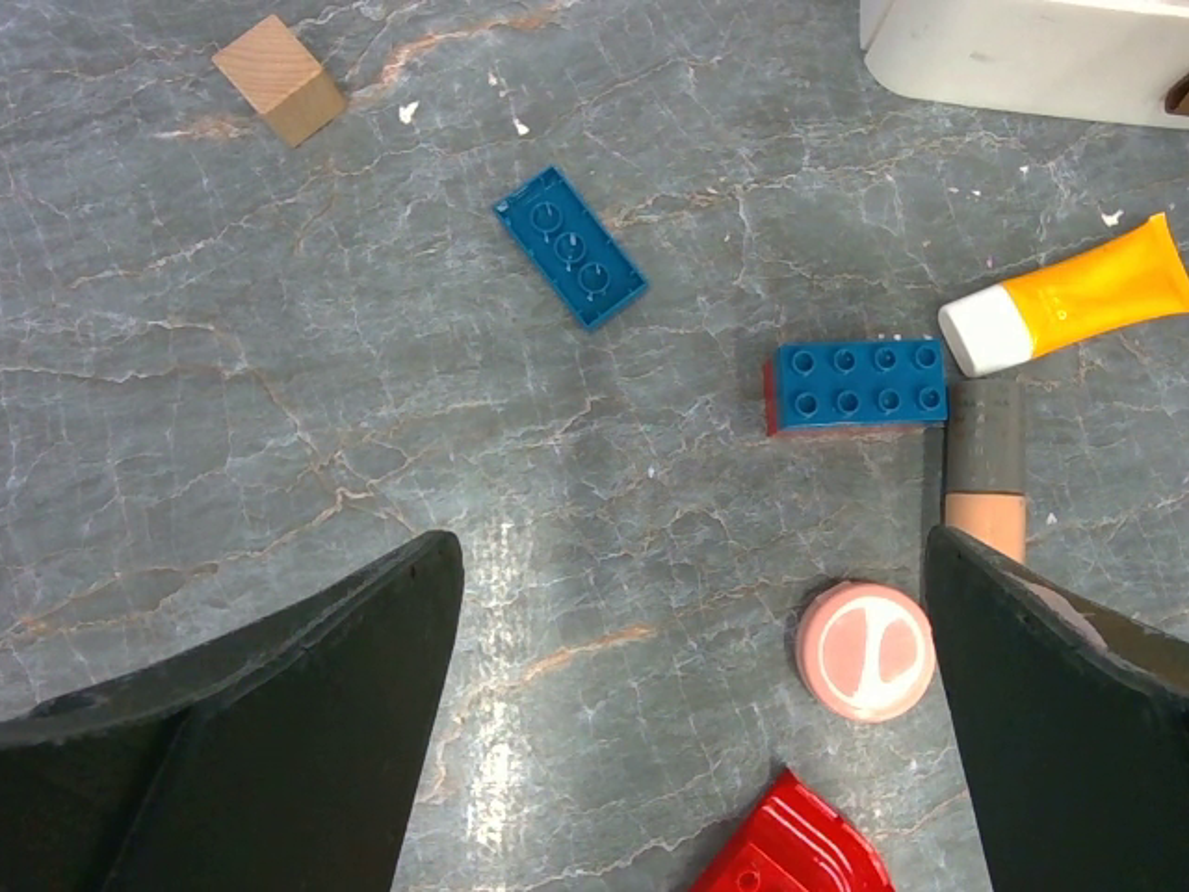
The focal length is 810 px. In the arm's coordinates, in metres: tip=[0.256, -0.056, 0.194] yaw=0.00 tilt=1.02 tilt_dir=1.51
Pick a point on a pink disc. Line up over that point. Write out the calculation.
Pink disc: pixel (864, 640)
Spot straight below the gripper: (653, 555)
Offset right in the picture ≈ 0.083 m
Offset up in the picture ≈ -0.035 m
Picture right, in the arm's axes = (cos(yaw), sin(yaw)) = (cos(0.00), sin(0.00)) = (1.000, 0.000)
Picture up, in the arm's axes = (-sin(yaw), cos(yaw)) = (0.000, 1.000)
Move = offset right × picture right + offset up × picture up = 0.083 × (1.000, 0.000) + (-0.035) × (0.000, 1.000) = (0.083, -0.035) m
New position = tip + move = (0.256, -0.056) + (0.083, -0.035) = (0.339, -0.091) m
Distance to move = √(0.083² + (-0.035)²) = 0.090 m
Already lined up (within 0.02 m)? 0.090 ≥ 0.02, so no
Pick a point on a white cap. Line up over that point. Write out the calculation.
White cap: pixel (979, 320)
Spot straight below the gripper: (653, 555)
Offset right in the picture ≈ 0.135 m
Offset up in the picture ≈ 0.095 m
Picture right, in the arm's axes = (cos(yaw), sin(yaw)) = (cos(0.00), sin(0.00)) = (1.000, 0.000)
Picture up, in the arm's axes = (-sin(yaw), cos(yaw)) = (0.000, 1.000)
Move = offset right × picture right + offset up × picture up = 0.135 × (1.000, 0.000) + 0.095 × (0.000, 1.000) = (0.135, 0.095) m
New position = tip + move = (0.256, -0.056) + (0.135, 0.095) = (0.391, 0.039) m
Distance to move = √(0.135² + 0.095²) = 0.165 m
Already lined up (within 0.02 m)? 0.165 ≥ 0.02, so no
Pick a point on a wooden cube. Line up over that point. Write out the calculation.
Wooden cube: pixel (268, 64)
Spot straight below the gripper: (653, 555)
Offset right in the picture ≈ -0.148 m
Offset up in the picture ≈ 0.187 m
Picture right, in the arm's axes = (cos(yaw), sin(yaw)) = (cos(0.00), sin(0.00)) = (1.000, 0.000)
Picture up, in the arm's axes = (-sin(yaw), cos(yaw)) = (0.000, 1.000)
Move = offset right × picture right + offset up × picture up = -0.148 × (1.000, 0.000) + 0.187 × (0.000, 1.000) = (-0.148, 0.187) m
New position = tip + move = (0.256, -0.056) + (-0.148, 0.187) = (0.108, 0.131) m
Distance to move = √((-0.148)² + 0.187²) = 0.238 m
Already lined up (within 0.02 m)? 0.238 ≥ 0.02, so no
